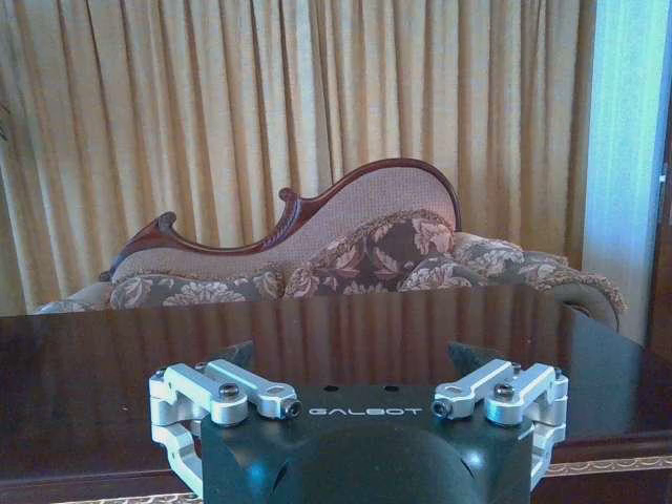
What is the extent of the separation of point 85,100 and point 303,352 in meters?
2.41

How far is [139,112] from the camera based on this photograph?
2.33 meters

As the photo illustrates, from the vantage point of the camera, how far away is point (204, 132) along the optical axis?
2.36 meters

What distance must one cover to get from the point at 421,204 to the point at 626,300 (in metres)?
1.04

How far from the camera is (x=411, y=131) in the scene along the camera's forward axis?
2434 millimetres

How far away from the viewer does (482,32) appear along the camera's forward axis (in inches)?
92.47

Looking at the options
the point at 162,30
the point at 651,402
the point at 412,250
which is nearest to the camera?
the point at 651,402

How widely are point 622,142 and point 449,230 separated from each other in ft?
3.04

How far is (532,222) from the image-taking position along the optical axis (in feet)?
8.47

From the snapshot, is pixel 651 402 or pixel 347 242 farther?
pixel 347 242

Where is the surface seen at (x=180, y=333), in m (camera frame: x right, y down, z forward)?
(-0.240, 0.126, 0.648)

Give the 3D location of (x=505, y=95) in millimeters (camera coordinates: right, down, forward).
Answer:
(1030, -940, 2413)

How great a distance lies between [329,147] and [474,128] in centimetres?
87.6

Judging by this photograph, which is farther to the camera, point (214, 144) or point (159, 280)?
point (214, 144)

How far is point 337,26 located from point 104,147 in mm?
1500

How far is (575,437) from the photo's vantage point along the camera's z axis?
14.03 inches

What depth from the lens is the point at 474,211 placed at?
2.54 metres

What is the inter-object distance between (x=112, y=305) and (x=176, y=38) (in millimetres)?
1525

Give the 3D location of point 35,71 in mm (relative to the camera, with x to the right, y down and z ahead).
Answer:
(-1639, -1006, 2249)

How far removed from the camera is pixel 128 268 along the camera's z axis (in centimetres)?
186.2

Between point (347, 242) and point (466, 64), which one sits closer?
point (347, 242)

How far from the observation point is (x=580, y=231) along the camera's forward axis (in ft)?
8.40

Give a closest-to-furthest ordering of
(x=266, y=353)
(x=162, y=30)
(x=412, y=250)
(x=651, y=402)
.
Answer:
1. (x=651, y=402)
2. (x=266, y=353)
3. (x=412, y=250)
4. (x=162, y=30)
